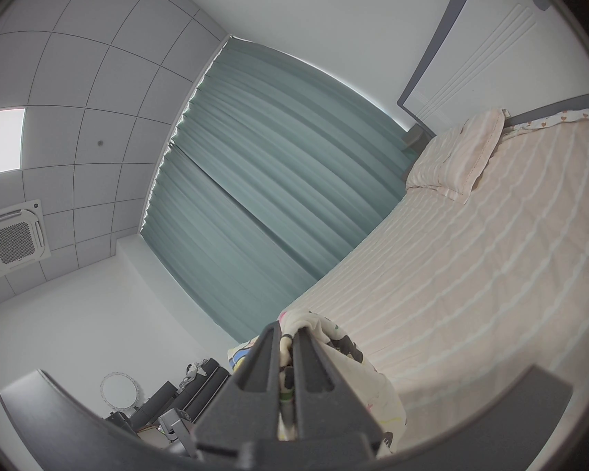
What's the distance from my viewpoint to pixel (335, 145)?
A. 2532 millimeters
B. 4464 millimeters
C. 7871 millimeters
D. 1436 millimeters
D. 1436 millimeters
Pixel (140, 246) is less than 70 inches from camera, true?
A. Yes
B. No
B. No
